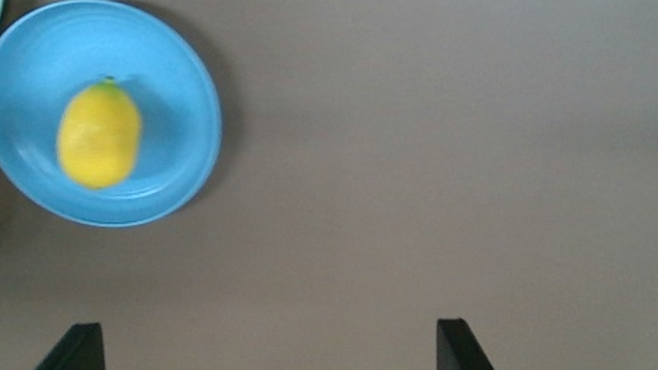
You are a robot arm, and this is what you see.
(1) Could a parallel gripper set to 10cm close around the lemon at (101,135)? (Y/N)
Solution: Y
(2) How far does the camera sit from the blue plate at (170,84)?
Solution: 47.0cm or so.
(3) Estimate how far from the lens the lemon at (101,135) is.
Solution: Depth: 43.1cm.
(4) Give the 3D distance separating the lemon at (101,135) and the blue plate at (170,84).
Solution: It comes to 7.1cm.
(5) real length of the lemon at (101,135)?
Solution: Best guess, 8.5cm.
